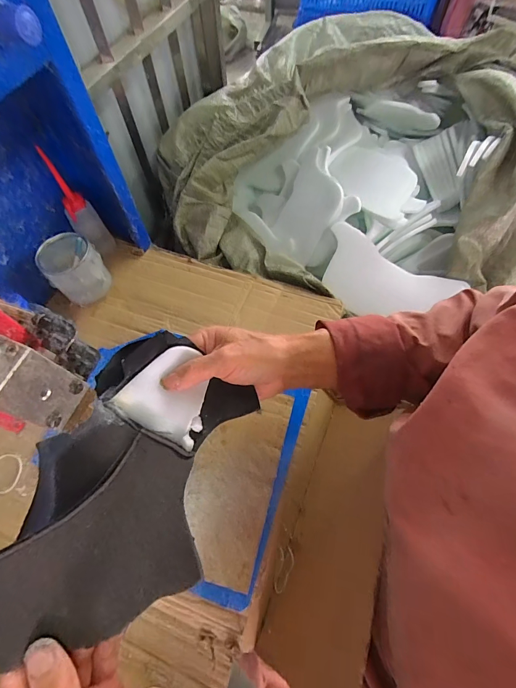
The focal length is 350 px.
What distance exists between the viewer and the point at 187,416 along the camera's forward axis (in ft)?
1.022

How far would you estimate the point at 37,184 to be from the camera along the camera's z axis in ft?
1.701

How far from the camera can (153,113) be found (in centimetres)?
76.1

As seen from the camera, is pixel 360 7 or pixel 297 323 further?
pixel 360 7

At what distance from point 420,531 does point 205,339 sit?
0.223 metres

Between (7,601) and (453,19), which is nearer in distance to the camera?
(7,601)

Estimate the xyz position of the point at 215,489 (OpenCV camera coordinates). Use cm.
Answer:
(-5.4, 18.4, 44.1)

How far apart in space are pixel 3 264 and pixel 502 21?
2.011 meters

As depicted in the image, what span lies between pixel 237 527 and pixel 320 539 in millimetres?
135

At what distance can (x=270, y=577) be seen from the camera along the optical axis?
469mm

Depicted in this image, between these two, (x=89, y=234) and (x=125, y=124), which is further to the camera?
(x=125, y=124)

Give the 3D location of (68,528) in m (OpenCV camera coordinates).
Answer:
(-0.134, 0.130, 0.247)

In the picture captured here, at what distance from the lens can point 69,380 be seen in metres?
0.217

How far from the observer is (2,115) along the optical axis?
0.447 m

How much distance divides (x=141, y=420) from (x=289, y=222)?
0.541 m

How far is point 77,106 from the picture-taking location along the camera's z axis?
0.426m

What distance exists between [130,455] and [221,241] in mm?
467

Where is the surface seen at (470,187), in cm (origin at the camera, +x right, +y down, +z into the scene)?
(36.5, -26.9, 60.0)

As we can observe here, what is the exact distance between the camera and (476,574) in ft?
0.597

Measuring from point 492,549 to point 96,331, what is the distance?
55.7 centimetres

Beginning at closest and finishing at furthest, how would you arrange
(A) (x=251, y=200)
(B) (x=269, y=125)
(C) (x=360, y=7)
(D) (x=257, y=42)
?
1. (B) (x=269, y=125)
2. (A) (x=251, y=200)
3. (C) (x=360, y=7)
4. (D) (x=257, y=42)

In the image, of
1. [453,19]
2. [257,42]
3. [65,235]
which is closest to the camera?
[65,235]

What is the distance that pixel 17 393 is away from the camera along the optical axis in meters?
0.184
